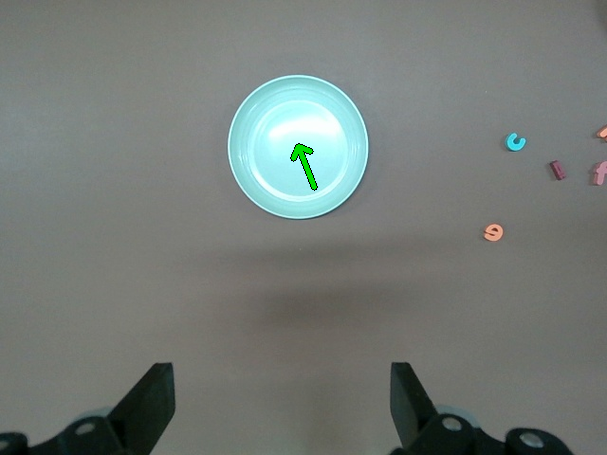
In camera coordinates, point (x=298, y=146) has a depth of 53.4 cm.
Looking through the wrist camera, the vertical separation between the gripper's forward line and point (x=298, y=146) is 15.3 cm up.
